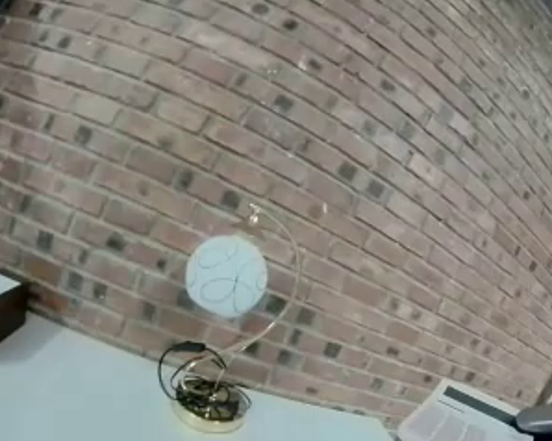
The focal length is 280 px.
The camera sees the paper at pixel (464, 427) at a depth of six inches.
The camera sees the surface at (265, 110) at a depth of twenty-six inches.
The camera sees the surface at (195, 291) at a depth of seventeen inches.
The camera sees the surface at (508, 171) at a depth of twenty-seven inches.
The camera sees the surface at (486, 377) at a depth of twenty-seven inches.
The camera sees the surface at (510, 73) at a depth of twenty-eight inches.
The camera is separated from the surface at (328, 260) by twenty-six inches.
